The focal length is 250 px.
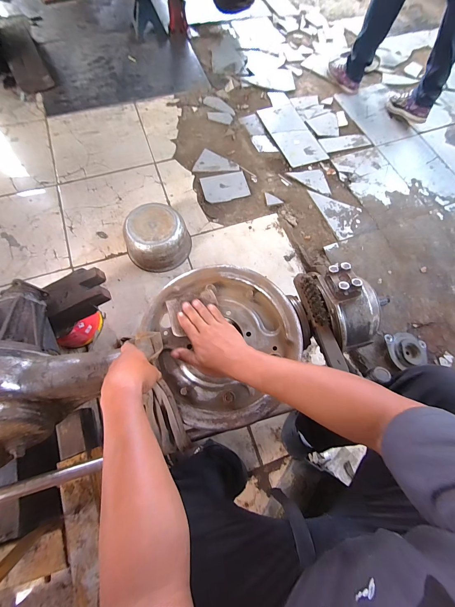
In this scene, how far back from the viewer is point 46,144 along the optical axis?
1.081 m

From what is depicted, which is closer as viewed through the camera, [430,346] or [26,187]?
[430,346]

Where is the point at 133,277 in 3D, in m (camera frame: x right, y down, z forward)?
(-0.335, -0.092, 0.903)

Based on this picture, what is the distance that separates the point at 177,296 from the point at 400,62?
75.84 inches

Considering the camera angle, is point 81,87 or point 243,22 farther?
point 243,22

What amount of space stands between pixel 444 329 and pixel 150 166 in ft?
4.189

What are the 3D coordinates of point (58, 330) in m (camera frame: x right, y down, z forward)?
(-0.439, 0.069, 0.660)

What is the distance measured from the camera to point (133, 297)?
0.881 m

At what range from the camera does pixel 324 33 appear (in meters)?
1.484

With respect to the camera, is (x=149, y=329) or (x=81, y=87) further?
(x=81, y=87)

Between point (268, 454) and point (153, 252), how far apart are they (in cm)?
70.2

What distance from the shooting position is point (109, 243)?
3.086 ft

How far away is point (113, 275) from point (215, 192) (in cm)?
52.0

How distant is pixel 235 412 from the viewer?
0.432 metres

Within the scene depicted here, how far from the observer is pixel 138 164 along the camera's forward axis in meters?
1.071

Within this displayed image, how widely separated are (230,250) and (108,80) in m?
1.099

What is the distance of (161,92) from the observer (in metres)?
1.217

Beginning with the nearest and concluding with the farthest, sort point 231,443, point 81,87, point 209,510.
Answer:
1. point 209,510
2. point 231,443
3. point 81,87

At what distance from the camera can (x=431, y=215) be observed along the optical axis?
1031 mm

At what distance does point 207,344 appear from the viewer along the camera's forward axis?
0.424 meters

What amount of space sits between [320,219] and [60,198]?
40.86 inches

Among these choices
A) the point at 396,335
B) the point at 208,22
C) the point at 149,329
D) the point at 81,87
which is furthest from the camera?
the point at 208,22

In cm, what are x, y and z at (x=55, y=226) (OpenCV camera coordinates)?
(-64.6, -28.9, 95.0)
